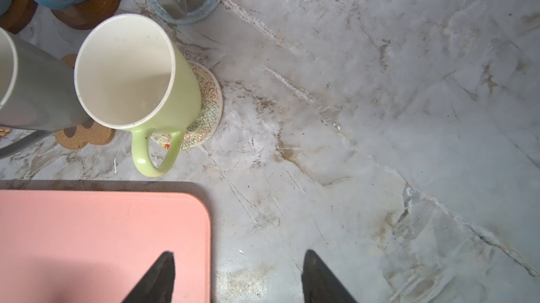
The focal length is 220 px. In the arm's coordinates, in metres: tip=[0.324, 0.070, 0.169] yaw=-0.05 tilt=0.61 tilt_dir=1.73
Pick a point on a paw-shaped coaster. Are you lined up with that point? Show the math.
Paw-shaped coaster: at (85, 135)
Spot straight below the gripper: (258, 206)
Gap right in the picture ≈ -0.219 m
Gap up in the picture ≈ 0.077 m
Picture right, in the arm's axes = (cos(yaw), sin(yaw)) = (cos(-0.05), sin(-0.05)) = (0.999, -0.050)
Picture up, in the arm's axes = (-sin(yaw), cos(yaw)) = (0.050, 0.999)
Move = gap right · picture right + gap up · picture up = -0.219 · (0.999, -0.050) + 0.077 · (0.050, 0.999) = (-0.215, 0.088) m
Goal = tip + move = (0.324, 0.070) + (-0.215, 0.088) = (0.109, 0.158) m
Distance to move = √((-0.215)² + 0.088²) = 0.232 m
Lined up (within 0.02 m)? 0.232 ≥ 0.02, so no
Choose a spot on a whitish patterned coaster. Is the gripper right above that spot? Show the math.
Whitish patterned coaster: at (205, 109)
Spot straight below the gripper: (258, 206)
Gap right in the picture ≈ -0.063 m
Gap up in the picture ≈ 0.106 m
Picture right, in the arm's axes = (cos(yaw), sin(yaw)) = (cos(-0.05), sin(-0.05)) = (0.999, -0.050)
Picture up, in the arm's axes = (-sin(yaw), cos(yaw)) = (0.050, 0.999)
Move = gap right · picture right + gap up · picture up = -0.063 · (0.999, -0.050) + 0.106 · (0.050, 0.999) = (-0.058, 0.109) m
Goal = tip + move = (0.324, 0.070) + (-0.058, 0.109) = (0.266, 0.179) m
Distance to move = √((-0.058)² + 0.109²) = 0.123 m
Lined up (within 0.02 m)? 0.123 ≥ 0.02, so no
